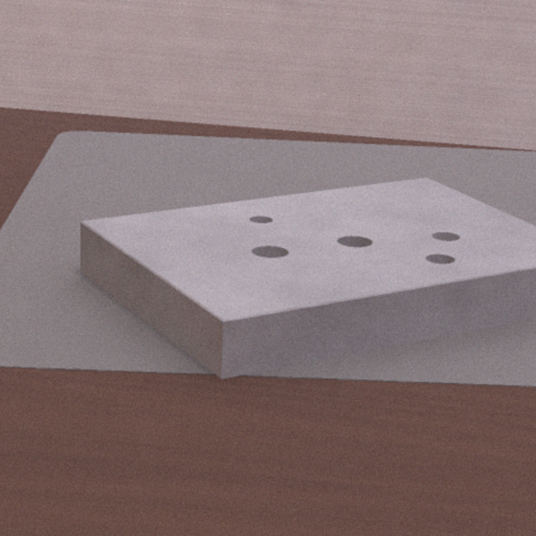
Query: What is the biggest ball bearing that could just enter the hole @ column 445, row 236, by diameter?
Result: 1 cm
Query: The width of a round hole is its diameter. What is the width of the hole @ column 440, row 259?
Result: 1 cm
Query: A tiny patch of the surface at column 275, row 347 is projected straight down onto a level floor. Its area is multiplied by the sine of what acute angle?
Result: 0 degrees
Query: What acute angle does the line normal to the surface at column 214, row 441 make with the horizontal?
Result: 90 degrees
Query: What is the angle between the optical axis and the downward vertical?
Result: 71 degrees
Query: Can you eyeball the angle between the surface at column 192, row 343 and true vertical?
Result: 0 degrees
